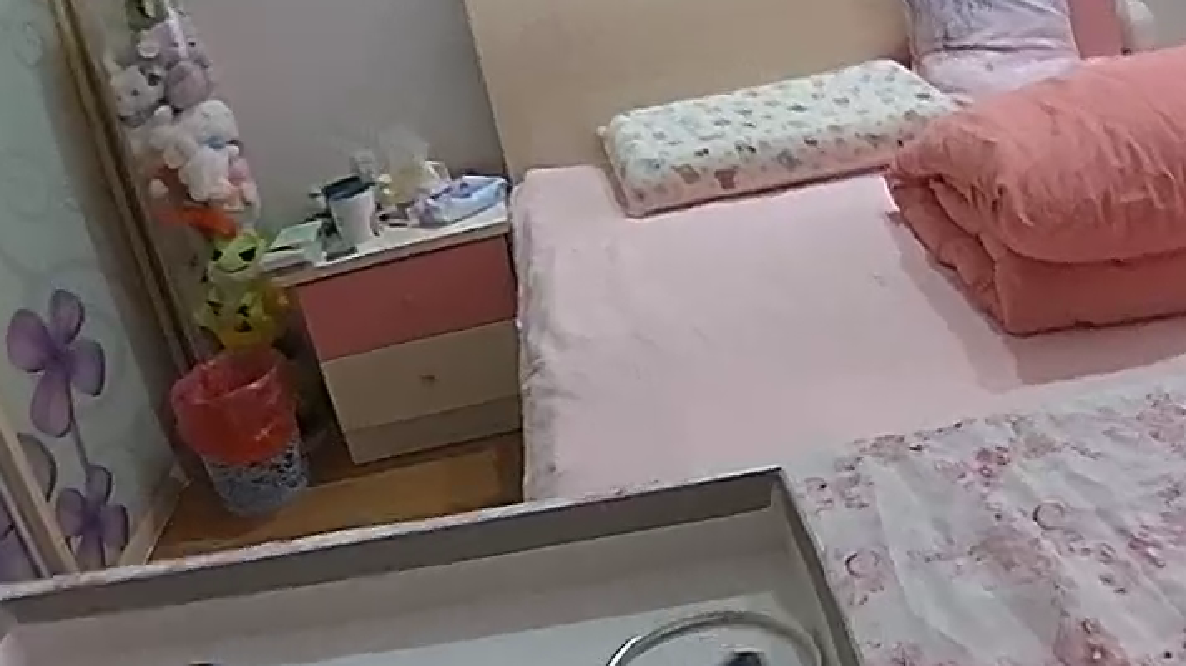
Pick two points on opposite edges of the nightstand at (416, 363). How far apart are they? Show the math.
Actual span: about 46.2 cm
Edge pixels: (388, 230), (435, 446)
Span in pixels = sqrt((435 - 388)^2 + (446 - 230)^2) = 221 px
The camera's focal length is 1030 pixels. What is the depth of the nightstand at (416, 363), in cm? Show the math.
Depth = focal length * actual span / span in pixels = 1030 * 46.2 / 221 = 215.3 cm
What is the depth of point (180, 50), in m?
1.978
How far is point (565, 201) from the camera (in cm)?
194.2
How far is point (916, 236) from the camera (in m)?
1.400
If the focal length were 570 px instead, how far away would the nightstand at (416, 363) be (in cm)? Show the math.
Depth = focal length * actual span / span in pixels = 570 * 46.2 / 221 = 119.2 cm
